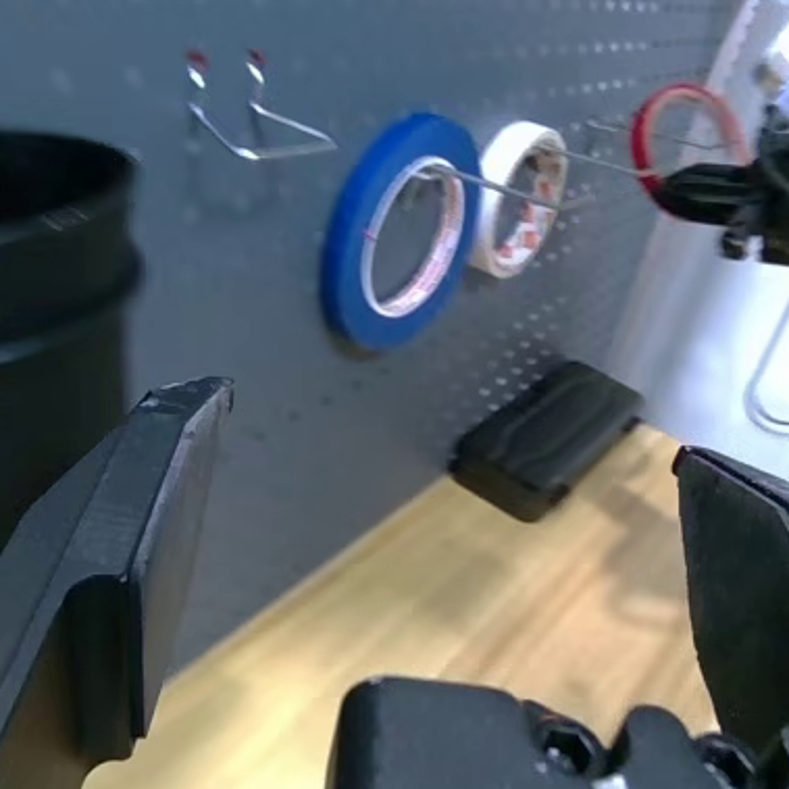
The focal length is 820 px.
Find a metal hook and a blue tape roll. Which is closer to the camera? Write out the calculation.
Metal hook: at (196, 65), depth ≈ 26.9 cm
Blue tape roll: at (419, 142), depth ≈ 36.7 cm
Compare the depths: 26.9 < 36.7
Closer: metal hook
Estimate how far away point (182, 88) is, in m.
0.267
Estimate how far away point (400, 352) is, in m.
0.460
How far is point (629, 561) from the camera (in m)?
0.570
